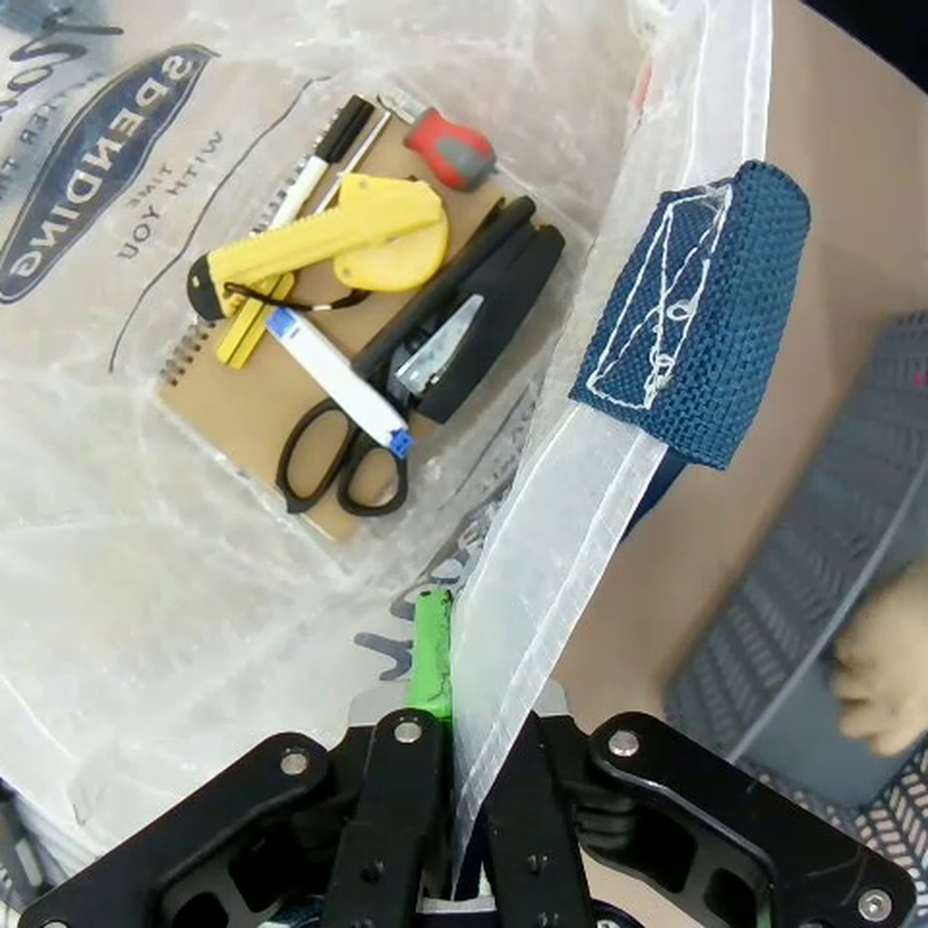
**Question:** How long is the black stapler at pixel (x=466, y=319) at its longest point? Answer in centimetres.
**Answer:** Roughly 7.8cm

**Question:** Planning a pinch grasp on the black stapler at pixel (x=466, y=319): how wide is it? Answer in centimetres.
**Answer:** Roughly 3.5cm

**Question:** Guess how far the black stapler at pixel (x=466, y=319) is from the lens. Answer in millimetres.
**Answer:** Roughly 241mm

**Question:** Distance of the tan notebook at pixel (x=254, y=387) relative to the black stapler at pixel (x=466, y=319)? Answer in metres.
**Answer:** Roughly 0.093m

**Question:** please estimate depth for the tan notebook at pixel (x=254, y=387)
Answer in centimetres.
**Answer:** Roughly 28.2cm

